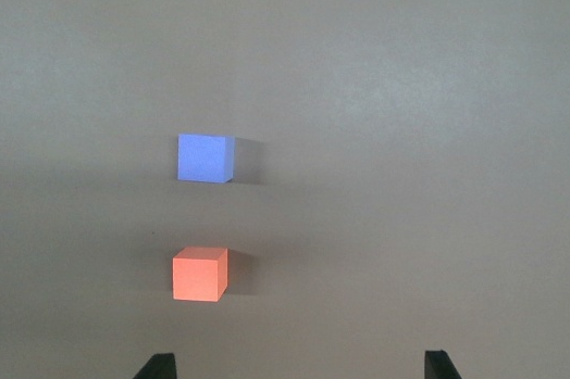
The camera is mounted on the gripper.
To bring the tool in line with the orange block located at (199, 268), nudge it left.
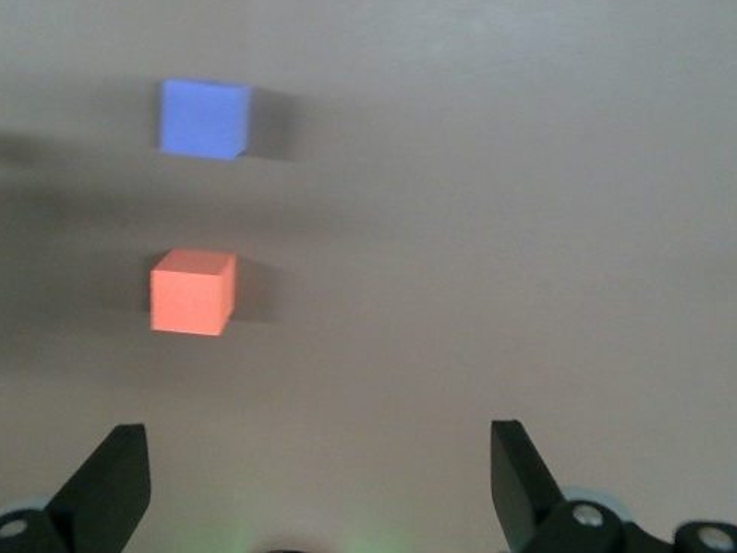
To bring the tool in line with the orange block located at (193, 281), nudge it left.
